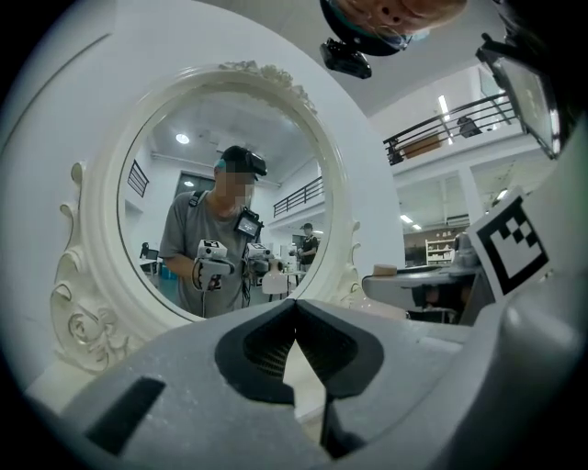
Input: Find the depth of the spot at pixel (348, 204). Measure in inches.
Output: 14.1 inches
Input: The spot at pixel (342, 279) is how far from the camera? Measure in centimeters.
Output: 31.8 centimeters
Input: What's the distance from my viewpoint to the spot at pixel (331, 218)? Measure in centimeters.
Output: 36.2 centimeters
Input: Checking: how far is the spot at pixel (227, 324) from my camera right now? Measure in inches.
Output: 2.6 inches
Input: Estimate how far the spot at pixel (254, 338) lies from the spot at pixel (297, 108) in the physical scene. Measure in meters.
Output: 0.505 meters
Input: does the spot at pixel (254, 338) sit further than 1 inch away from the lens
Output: Yes
